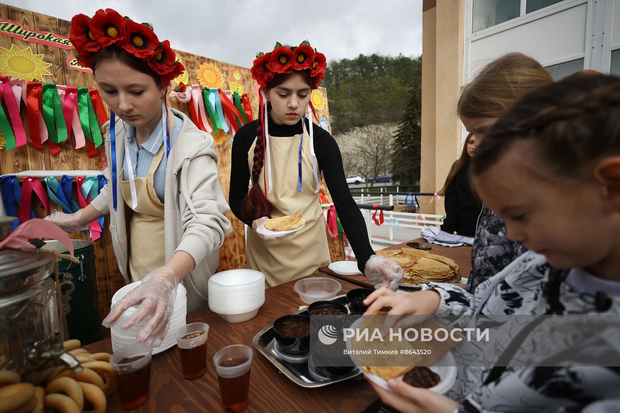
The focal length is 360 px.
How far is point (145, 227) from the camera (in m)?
1.022
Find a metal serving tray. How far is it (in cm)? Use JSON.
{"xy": [296, 367], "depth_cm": 65.8}
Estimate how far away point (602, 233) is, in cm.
42.0
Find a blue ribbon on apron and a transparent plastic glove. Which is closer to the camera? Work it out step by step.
Blue ribbon on apron: at (113, 157), depth ≈ 100.7 cm
Transparent plastic glove: at (149, 304), depth ≈ 63.2 cm
Depths: 63.2 < 100.7
Closer to the camera: transparent plastic glove
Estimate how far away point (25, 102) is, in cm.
148.2
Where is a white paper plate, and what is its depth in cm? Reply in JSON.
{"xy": [438, 368], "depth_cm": 54.6}
